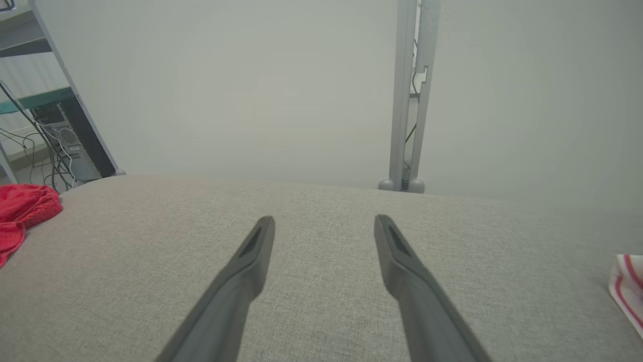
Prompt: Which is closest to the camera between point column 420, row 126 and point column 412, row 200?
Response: point column 412, row 200

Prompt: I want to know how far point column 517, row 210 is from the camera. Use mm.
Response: 302

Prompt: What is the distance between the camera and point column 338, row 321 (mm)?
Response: 188

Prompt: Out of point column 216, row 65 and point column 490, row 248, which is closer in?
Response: point column 490, row 248

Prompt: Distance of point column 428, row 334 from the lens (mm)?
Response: 61

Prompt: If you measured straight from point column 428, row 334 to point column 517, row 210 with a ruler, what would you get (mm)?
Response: 325

